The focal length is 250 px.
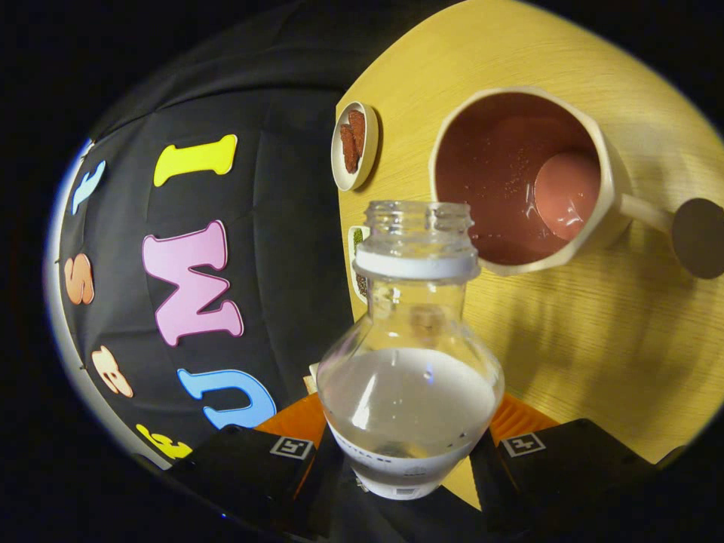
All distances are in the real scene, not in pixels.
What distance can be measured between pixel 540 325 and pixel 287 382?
730 mm

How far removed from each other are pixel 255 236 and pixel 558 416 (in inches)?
30.41

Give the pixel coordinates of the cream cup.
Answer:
(523, 182)

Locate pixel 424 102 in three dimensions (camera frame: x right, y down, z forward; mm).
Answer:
(68, -264, 249)

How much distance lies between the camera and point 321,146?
725mm

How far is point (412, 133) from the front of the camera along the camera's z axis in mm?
291

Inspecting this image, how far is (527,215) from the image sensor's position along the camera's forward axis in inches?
5.89

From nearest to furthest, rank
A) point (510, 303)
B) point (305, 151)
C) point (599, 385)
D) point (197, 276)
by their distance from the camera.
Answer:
point (599, 385), point (510, 303), point (197, 276), point (305, 151)

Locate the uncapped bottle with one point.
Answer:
[411,363]

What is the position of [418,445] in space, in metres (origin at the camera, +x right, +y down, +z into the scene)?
(0.015, 0.063, 0.058)

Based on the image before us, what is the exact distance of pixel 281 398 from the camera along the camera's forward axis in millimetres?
666

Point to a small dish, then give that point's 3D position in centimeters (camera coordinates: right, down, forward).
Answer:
[355,146], at (-2.3, -26.7, 41.0)

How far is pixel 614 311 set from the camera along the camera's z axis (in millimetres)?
102

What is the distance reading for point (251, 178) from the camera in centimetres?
65.5

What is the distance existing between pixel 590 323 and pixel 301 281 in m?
0.679

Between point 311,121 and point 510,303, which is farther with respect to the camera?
point 311,121

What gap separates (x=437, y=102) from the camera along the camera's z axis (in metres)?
0.229

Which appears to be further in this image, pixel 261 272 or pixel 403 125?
pixel 261 272

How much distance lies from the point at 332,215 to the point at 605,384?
2.495 ft

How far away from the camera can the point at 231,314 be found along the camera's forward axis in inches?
24.98
